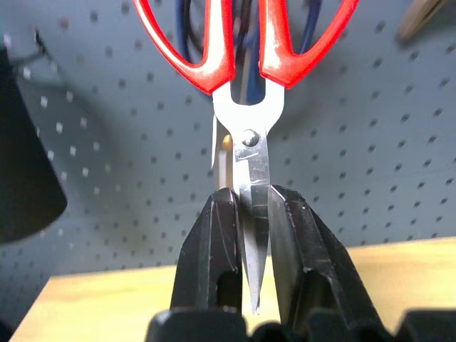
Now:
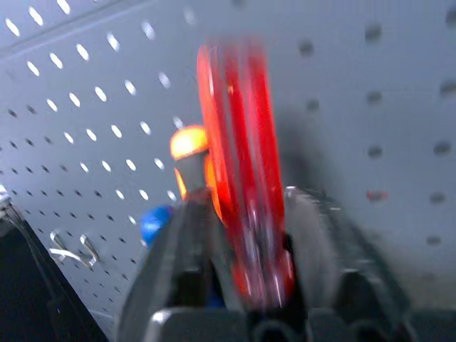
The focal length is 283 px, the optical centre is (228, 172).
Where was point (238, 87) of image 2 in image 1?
out of view
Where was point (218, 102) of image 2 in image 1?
out of view
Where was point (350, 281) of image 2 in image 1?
on the gripper
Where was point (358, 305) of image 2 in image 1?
on the gripper
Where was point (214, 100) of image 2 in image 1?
out of view
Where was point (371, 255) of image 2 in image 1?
on the gripper
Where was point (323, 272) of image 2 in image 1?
on the gripper
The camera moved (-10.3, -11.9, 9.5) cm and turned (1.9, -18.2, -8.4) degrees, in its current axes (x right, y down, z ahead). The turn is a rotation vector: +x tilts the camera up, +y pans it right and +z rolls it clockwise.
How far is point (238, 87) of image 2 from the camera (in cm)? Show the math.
In image 1: out of view, so can't triangulate
Depth by eye: about 7.9 cm
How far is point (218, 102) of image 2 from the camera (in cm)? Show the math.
In image 1: out of view, so can't triangulate
Depth by eye: about 8.0 cm
